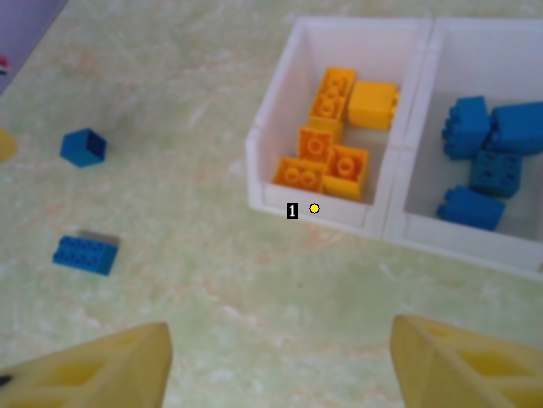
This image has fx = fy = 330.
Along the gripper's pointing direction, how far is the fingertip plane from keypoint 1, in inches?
7.2 inches.
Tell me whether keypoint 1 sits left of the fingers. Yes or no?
No.
